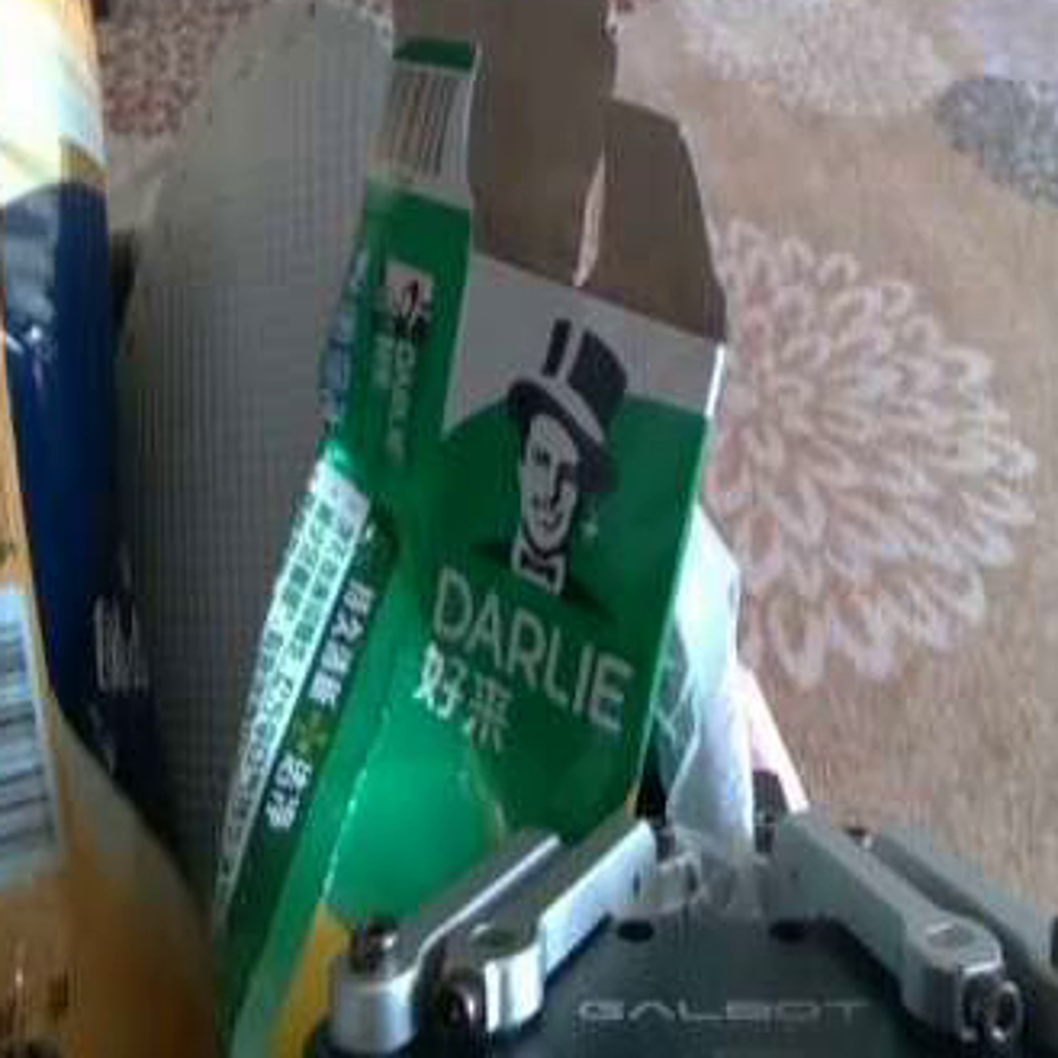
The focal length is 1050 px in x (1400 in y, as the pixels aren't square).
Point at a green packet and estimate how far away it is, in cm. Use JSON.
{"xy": [455, 673], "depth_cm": 16.1}
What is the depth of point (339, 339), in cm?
17.4
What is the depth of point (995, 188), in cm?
108.3
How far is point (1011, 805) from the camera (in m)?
0.586
